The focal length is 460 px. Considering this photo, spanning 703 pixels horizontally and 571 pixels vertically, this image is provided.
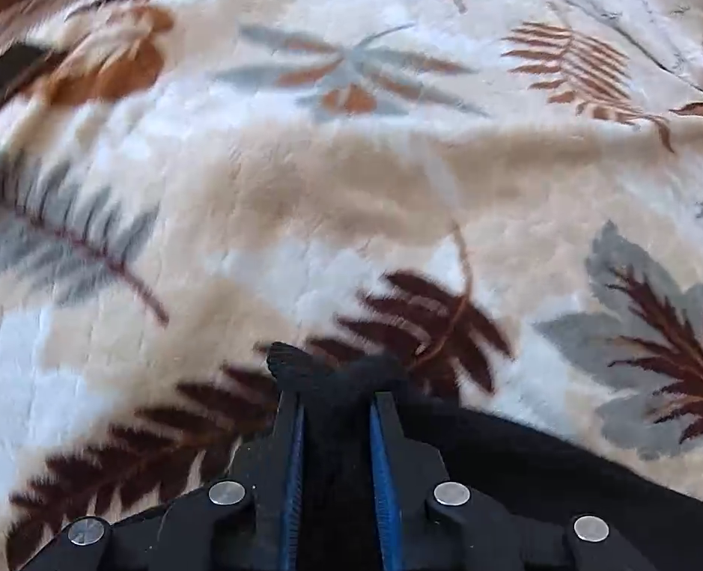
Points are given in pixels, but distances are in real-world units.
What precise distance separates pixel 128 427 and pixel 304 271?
0.299ft

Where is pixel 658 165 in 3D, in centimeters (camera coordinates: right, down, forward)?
(20.1, -7.8, 24.4)

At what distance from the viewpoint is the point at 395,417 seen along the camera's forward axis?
0.105 metres

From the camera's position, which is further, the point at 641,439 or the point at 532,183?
the point at 532,183

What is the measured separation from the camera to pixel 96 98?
230 millimetres

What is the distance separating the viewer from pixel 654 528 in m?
0.130

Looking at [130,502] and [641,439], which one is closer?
[130,502]

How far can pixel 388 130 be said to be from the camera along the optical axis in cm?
20.4

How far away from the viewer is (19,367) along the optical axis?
0.157m

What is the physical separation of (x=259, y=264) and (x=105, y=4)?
1.068 ft

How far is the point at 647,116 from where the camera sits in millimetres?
243

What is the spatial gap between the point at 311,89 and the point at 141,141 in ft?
0.327

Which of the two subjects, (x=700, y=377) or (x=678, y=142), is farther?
(x=678, y=142)

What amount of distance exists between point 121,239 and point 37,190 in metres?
0.073

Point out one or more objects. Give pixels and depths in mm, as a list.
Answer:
- leaf-patterned blanket (337,218): 191 mm
- black pants (636,524): 131 mm

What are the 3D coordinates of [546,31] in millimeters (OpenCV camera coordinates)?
(163, -208, 313)

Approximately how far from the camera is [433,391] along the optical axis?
167 mm

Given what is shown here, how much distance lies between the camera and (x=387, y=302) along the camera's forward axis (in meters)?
0.182
